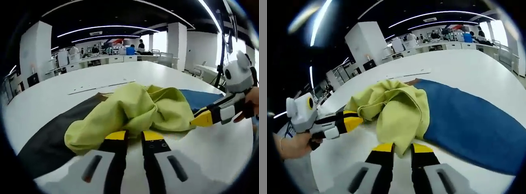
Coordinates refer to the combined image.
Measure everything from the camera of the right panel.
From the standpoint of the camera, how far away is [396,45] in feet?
6.461

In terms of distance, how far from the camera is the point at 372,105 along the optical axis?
16.7 centimetres

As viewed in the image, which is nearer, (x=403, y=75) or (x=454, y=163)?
(x=454, y=163)

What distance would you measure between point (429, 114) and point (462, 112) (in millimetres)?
63

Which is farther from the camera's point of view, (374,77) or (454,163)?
(374,77)

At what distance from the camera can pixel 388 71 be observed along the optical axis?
21.26 inches

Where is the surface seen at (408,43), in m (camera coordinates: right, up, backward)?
(0.192, 1.596, -1.836)

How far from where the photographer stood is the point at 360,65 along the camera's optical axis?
108.98 inches

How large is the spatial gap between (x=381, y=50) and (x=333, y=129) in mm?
3195

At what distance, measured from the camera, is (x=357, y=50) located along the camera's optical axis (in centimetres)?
239.8

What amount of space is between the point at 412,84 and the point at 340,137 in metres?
0.276

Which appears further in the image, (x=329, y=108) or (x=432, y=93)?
(x=329, y=108)

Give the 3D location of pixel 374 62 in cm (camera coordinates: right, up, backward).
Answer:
(-83.7, 134.3, -244.3)

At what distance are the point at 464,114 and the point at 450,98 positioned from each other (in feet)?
0.172

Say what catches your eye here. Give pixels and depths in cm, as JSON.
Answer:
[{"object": "dark-and-blue template mat", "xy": [468, 121], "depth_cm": 10.5}]

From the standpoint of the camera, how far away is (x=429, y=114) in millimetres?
149

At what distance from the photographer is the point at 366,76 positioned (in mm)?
760

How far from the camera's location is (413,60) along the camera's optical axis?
1.798ft
